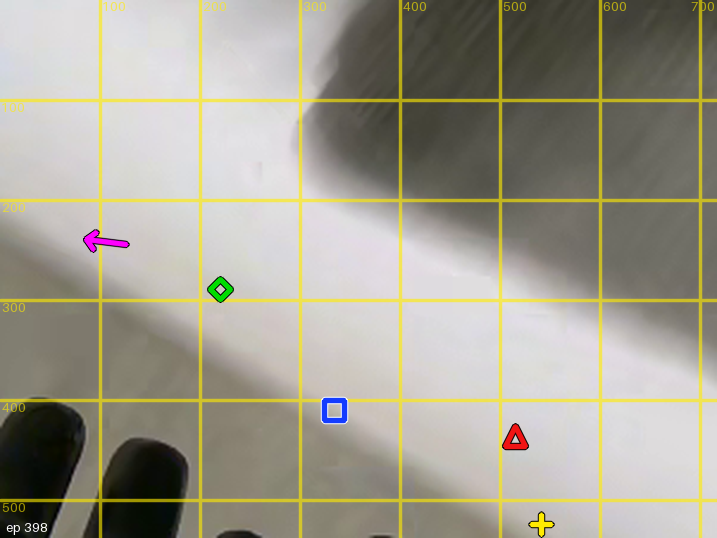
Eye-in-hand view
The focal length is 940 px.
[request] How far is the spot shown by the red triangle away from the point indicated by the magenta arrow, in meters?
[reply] About 0.306 m.
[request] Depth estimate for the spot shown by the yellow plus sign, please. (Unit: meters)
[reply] The spot shown by the yellow plus sign sits about 0.804 m away.
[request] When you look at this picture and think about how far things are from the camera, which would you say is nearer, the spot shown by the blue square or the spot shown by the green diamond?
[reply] The nearer one is the spot shown by the green diamond.
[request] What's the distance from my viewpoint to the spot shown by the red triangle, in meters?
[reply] Approximately 0.633 m.
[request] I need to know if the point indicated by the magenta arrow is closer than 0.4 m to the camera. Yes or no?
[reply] No
